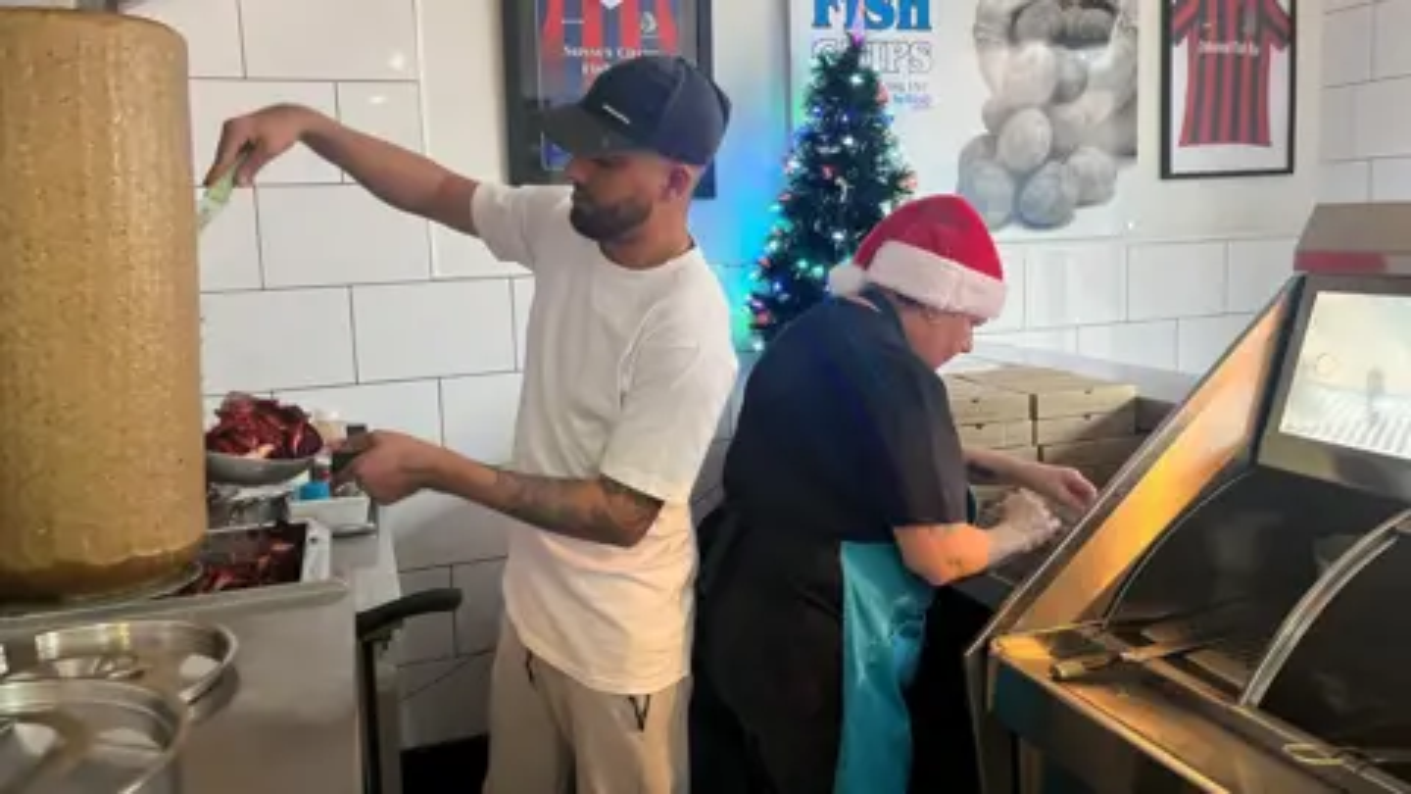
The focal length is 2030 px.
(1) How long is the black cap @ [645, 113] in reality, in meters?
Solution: about 0.28 m
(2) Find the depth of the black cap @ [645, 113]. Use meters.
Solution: about 3.09 m
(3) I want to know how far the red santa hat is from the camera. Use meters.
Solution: about 3.19 m
